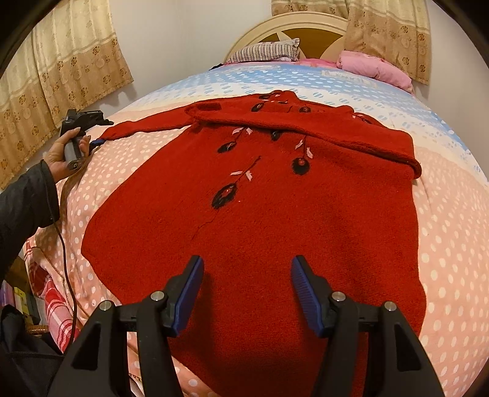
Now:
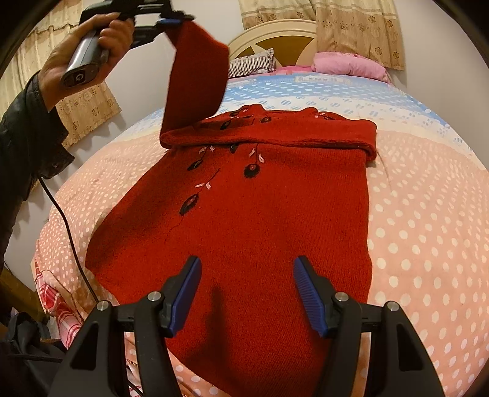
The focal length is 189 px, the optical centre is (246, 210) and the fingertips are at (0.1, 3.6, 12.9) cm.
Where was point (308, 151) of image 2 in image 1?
[359, 155]
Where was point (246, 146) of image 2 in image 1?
[291, 136]
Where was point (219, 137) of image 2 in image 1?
[257, 119]
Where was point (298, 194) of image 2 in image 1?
[354, 204]
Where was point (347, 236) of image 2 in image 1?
[402, 257]
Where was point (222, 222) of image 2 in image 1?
[269, 223]
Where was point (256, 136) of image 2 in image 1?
[302, 127]
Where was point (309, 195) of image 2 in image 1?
[365, 206]
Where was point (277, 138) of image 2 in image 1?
[325, 133]
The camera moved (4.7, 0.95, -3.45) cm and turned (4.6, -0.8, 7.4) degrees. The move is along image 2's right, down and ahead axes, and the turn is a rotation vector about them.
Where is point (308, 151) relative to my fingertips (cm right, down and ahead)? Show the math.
Same point in image 1: (359, 155)
Lens distortion: too large to triangulate
Depth by eye ~ 21.7 cm
Right of the camera ~ 7.7 cm
Down from the camera ~ -7.3 cm
Offset = (right, down, depth) - fingertips = (7.7, -7.3, 21.7) - (0.1, 3.6, 12.9) = (7.6, -10.9, 8.8) cm
Between the fingers? no
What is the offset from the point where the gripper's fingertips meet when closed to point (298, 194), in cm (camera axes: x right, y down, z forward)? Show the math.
Same point in image 1: (354, 204)
Lens distortion: too large to triangulate
Depth by eye ~ 18.2 cm
Right of the camera = (x - centre x) * depth / focal length = (298 - 246) * 18.2 / 189 = 5.0 cm
Down from the camera = (y - centre y) * depth / focal length = (194 - 210) * 18.2 / 189 = -1.5 cm
Offset = (right, down, depth) - fingertips = (5.0, -1.5, 18.2) - (0.1, 3.6, 12.9) = (4.9, -5.1, 5.3) cm
Between the fingers? no
